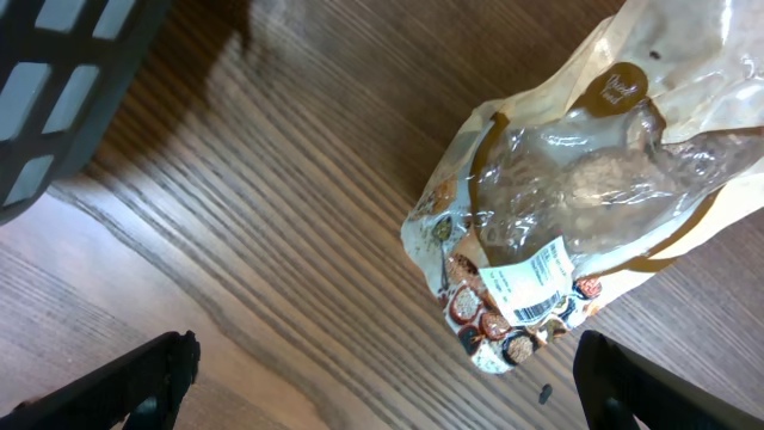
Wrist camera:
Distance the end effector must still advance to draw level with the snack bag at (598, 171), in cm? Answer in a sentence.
For the fingertips to be even with the snack bag at (598, 171), the arm must advance 7.6 cm.
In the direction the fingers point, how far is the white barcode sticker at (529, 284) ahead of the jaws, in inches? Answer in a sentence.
The along-axis distance from the fingertips to the white barcode sticker at (529, 284) works out to 2.8 in.
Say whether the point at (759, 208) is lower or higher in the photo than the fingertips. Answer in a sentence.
The point at (759, 208) is higher in the photo.
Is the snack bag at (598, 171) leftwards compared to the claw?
No
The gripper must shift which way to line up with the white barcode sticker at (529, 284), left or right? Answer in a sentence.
Horizontally, the white barcode sticker at (529, 284) is offset from the gripper to the right.
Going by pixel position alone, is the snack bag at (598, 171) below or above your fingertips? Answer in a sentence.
In the picture, the snack bag at (598, 171) is above the fingertips.
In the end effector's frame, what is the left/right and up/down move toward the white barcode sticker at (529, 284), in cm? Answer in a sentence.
The sideways and vertical offset from the gripper's axis to the white barcode sticker at (529, 284) is 6.6 cm to the right and 3.2 cm down.
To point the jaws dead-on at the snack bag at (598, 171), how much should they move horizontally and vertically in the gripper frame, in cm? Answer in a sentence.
The in-plane displacement from the gripper axis to the snack bag at (598, 171) amounts to 8.7 cm to the right and 2.0 cm up.
